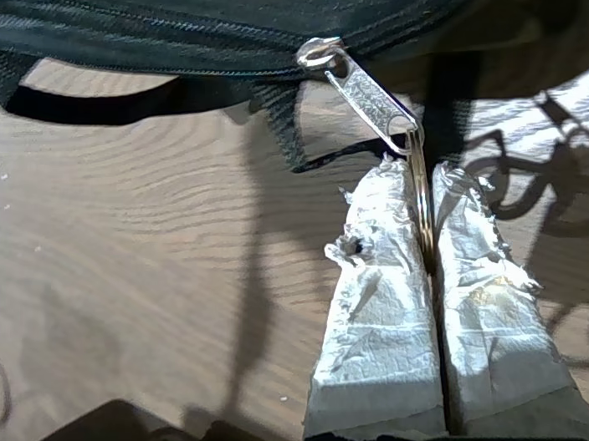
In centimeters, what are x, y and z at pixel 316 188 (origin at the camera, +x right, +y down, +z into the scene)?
(1.5, -2.0, 33.5)

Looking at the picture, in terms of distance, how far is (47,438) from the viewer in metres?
0.57

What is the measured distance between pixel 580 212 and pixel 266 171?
7.45 inches

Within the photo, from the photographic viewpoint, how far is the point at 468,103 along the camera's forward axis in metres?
0.27

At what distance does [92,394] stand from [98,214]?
176 mm

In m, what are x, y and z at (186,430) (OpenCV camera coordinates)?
(-0.084, 0.169, 0.454)

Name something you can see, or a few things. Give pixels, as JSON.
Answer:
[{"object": "metal ring", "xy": [424, 202]}, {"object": "slider", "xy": [314, 53]}]

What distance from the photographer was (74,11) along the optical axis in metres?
0.17

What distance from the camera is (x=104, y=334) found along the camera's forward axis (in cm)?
48.3

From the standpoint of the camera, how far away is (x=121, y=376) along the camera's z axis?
484 millimetres

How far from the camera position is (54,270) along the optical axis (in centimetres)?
49.7

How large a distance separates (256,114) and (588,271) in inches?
8.44

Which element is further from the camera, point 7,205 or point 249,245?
point 7,205

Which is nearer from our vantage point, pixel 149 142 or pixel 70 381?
pixel 149 142

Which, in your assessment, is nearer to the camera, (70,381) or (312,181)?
(312,181)

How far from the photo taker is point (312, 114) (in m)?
0.32

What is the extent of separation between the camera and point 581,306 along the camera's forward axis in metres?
0.26

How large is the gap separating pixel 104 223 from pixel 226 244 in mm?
119
